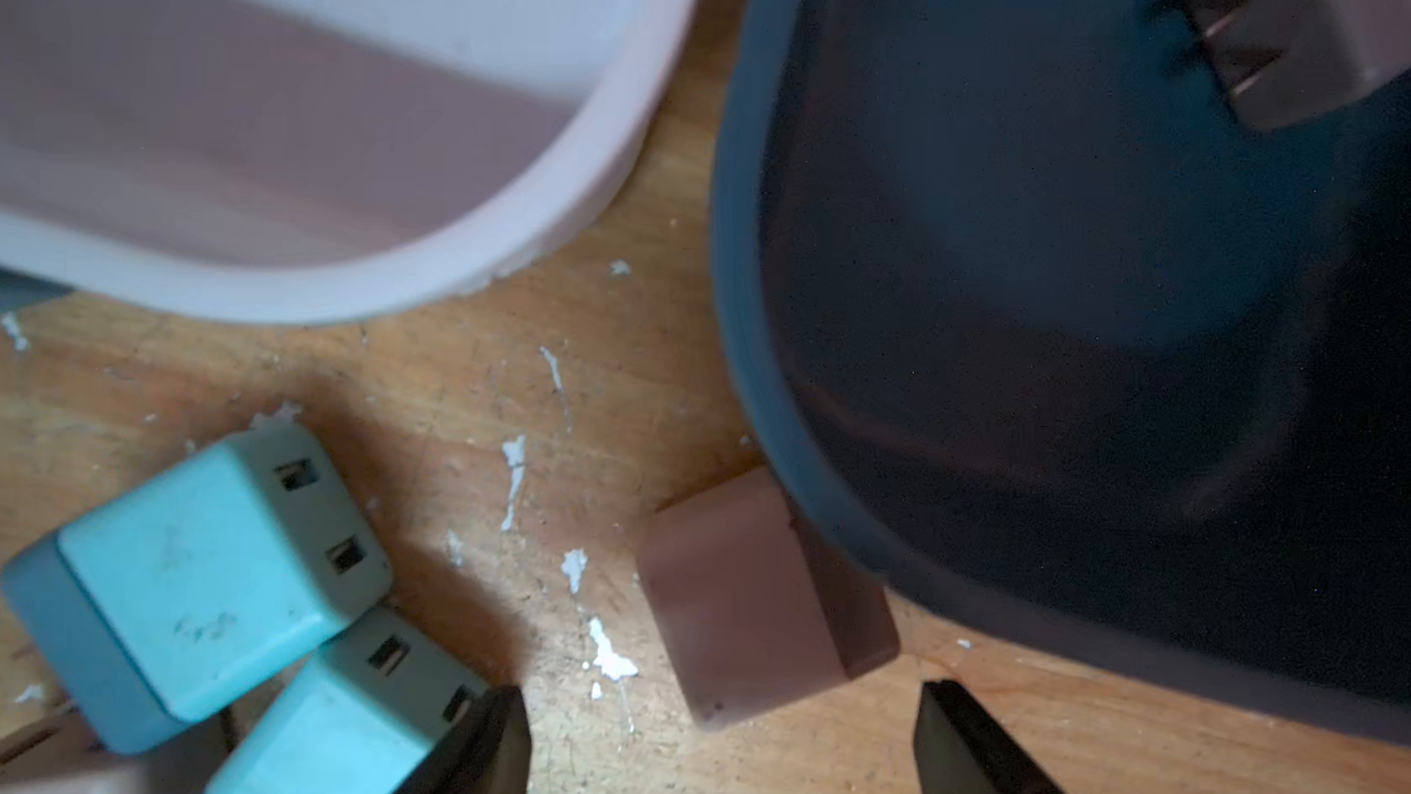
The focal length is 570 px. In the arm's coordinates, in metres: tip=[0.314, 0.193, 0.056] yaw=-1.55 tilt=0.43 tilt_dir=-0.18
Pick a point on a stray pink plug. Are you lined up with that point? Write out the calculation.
Stray pink plug: at (744, 607)
Going straight down, the gripper lands at: (718, 665)
Gap right in the picture ~ 0.005 m
Gap up in the picture ~ 0.011 m
Picture right, in the arm's axes = (cos(yaw), sin(yaw)) = (cos(-1.55), sin(-1.55)) = (0.021, -1.000)
Picture up, in the arm's axes = (-sin(yaw), cos(yaw)) = (1.000, 0.021)
Move = gap right * picture right + gap up * picture up = 0.005 * (0.021, -1.000) + 0.011 * (1.000, 0.021) = (0.011, -0.005) m
New position = tip + move = (0.314, 0.193) + (0.011, -0.005) = (0.325, 0.188) m
Distance to move = sqrt(0.011**2 + (-0.005)**2) = 0.012 m
Lined up (within 0.02 m)? 0.012 < 0.02, so yes
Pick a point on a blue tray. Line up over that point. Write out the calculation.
Blue tray: at (1022, 294)
Going straight down, the gripper lands at: (718, 665)
Gap right in the picture ~ 0.075 m
Gap up in the picture ~ 0.070 m
Picture right, in the arm's axes = (cos(yaw), sin(yaw)) = (cos(-1.55), sin(-1.55)) = (0.021, -1.000)
Picture up, in the arm's axes = (-sin(yaw), cos(yaw)) = (1.000, 0.021)
Move = gap right * picture right + gap up * picture up = 0.075 * (0.021, -1.000) + 0.070 * (1.000, 0.021) = (0.072, -0.074) m
New position = tip + move = (0.314, 0.193) + (0.072, -0.074) = (0.386, 0.119) m
Distance to move = sqrt(0.072**2 + (-0.074)**2) = 0.103 m
Lined up before moving (within 0.02 m)? 0.103 >= 0.02, so no
